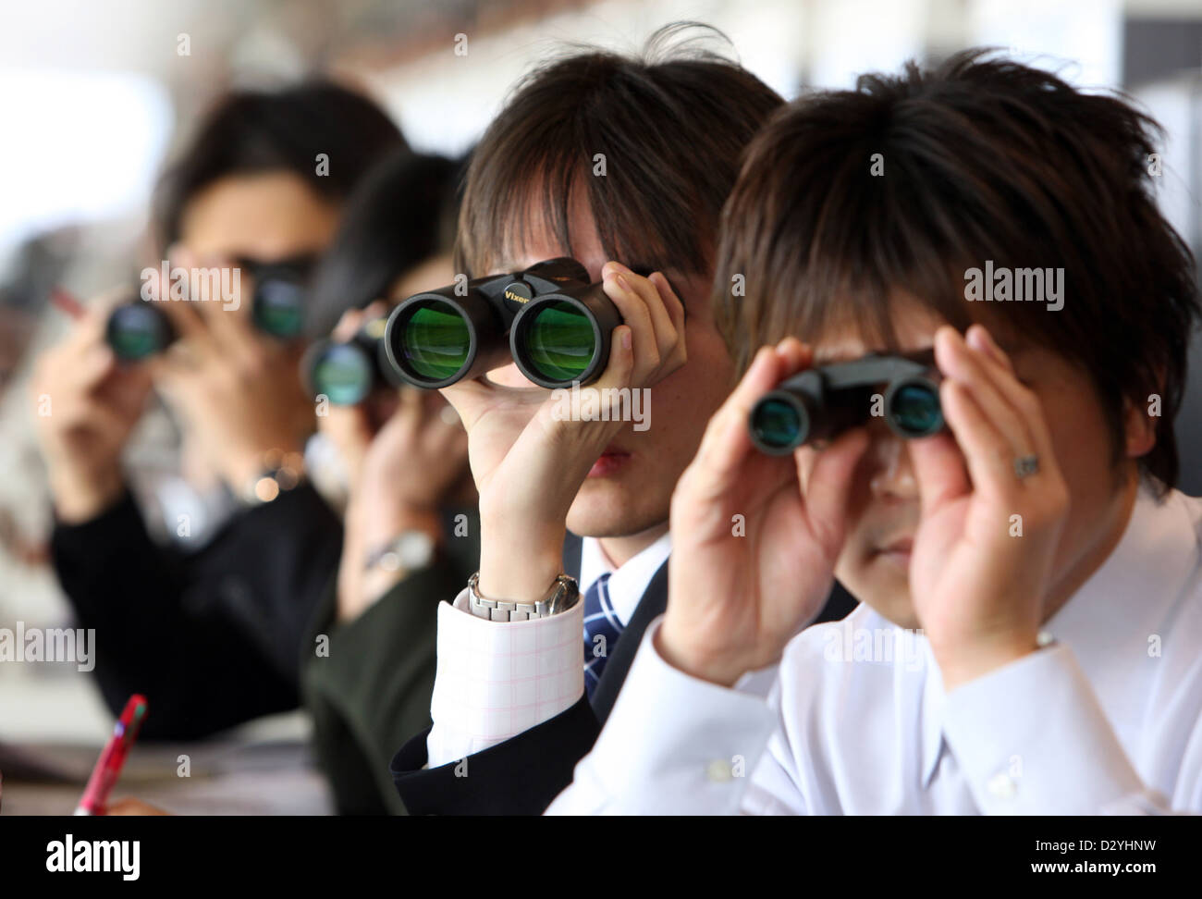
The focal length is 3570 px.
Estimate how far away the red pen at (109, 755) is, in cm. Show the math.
Edges: (139, 694), (88, 815)
Physical size parallel to the image plane ≈ 7.1 cm
Size in pixels = √((139 − 88)² + (815 − 694)²) = 131 px
Distance from the camera = focal length × physical size / size in pixels = 3570 × 7.1 / 131 = 193.5 cm
